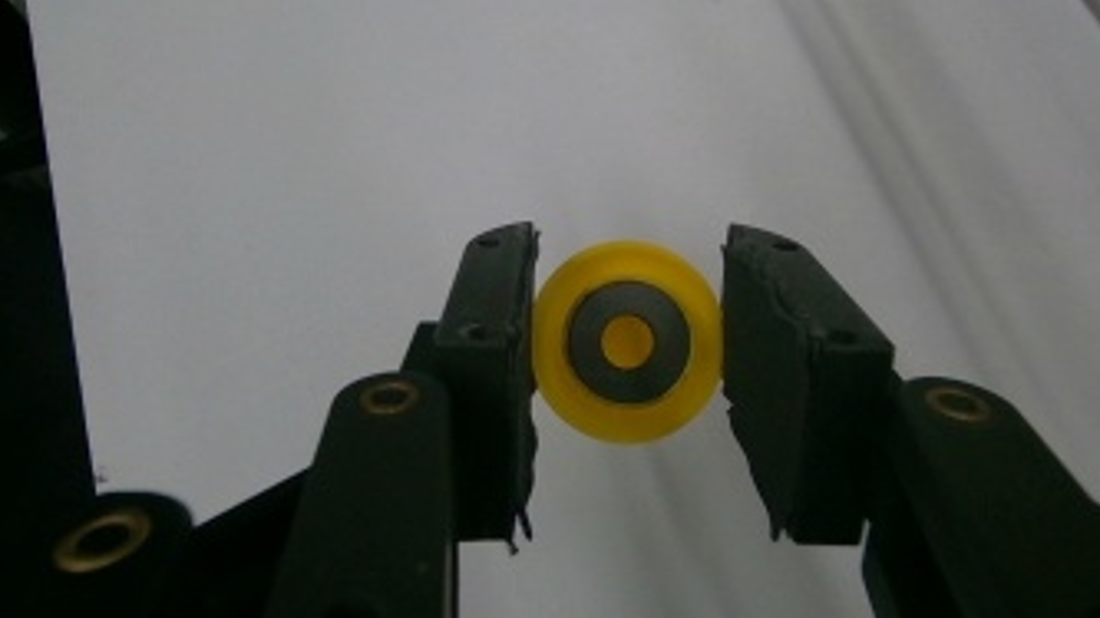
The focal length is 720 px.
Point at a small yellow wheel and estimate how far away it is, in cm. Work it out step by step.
Position in the image: (629, 318)
Opposite edges: (627, 242), (627, 441)
Size in pixels = 441 − 242 = 199 px
Physical size ≈ 2.4 cm
Distance from the camera = focal length × physical size ÷ size in pixels = 720 × 2.4 ÷ 199 = 8.7 cm
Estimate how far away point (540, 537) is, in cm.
14.4
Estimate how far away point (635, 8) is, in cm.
17.8
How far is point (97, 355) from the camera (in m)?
0.17
